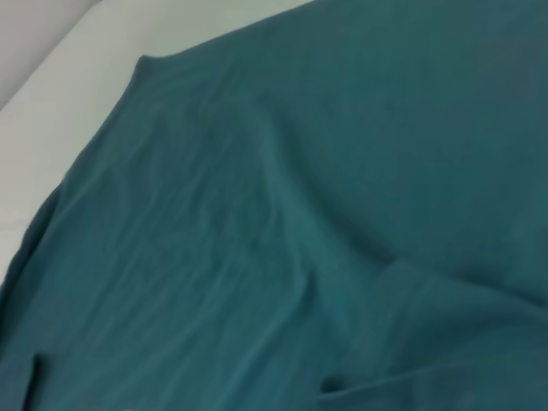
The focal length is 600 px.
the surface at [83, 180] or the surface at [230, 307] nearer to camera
surface at [230, 307]

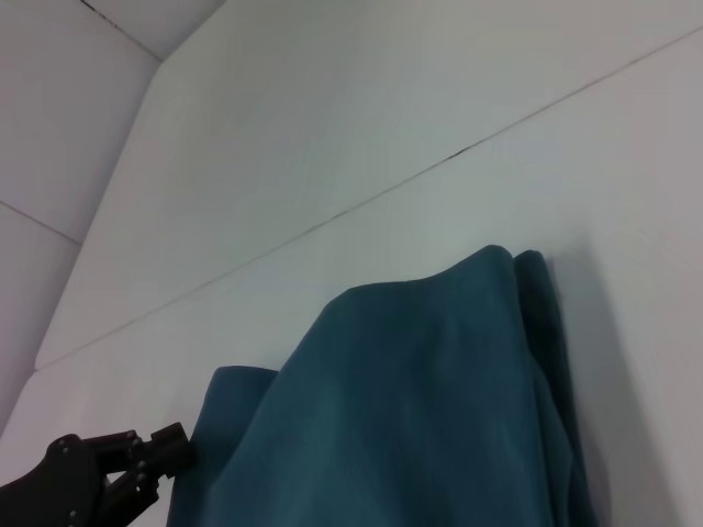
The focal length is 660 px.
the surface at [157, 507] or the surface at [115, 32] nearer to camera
surface at [157, 507]

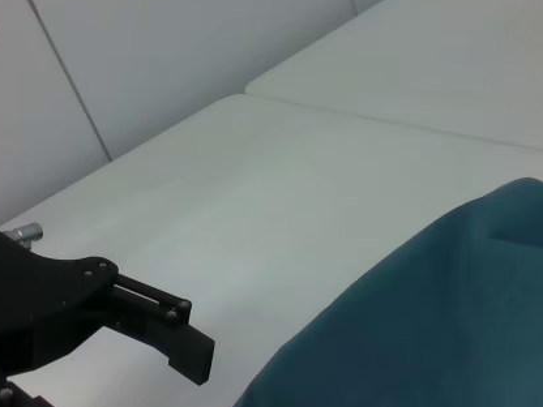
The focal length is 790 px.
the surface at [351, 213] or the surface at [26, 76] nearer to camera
surface at [351, 213]

